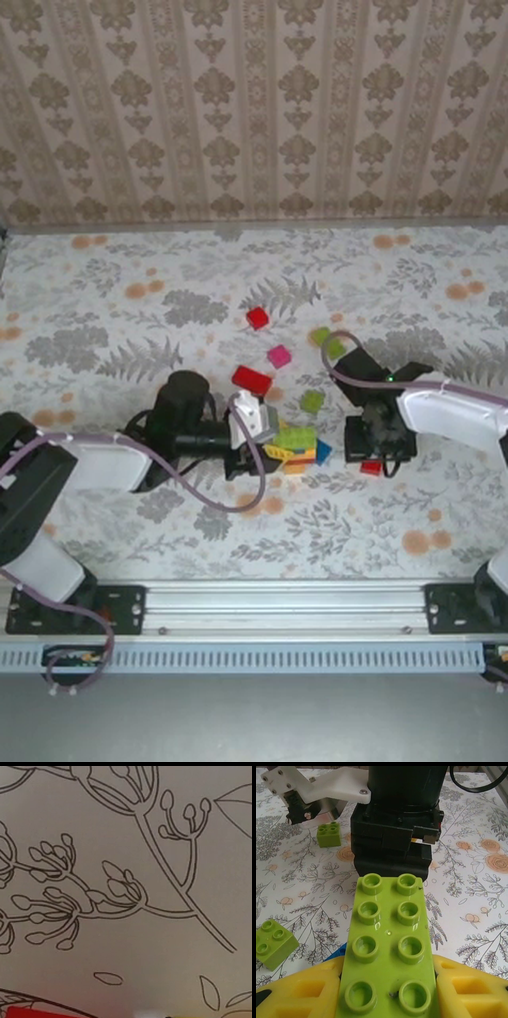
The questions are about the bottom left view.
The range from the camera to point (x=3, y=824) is 8.2 centimeters.
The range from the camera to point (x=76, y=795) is 8.2 centimeters.
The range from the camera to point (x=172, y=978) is 10.0 centimeters.
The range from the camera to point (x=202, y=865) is 9.1 centimeters.
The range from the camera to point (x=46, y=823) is 8.3 centimeters.
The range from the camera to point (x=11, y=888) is 8.7 centimeters.
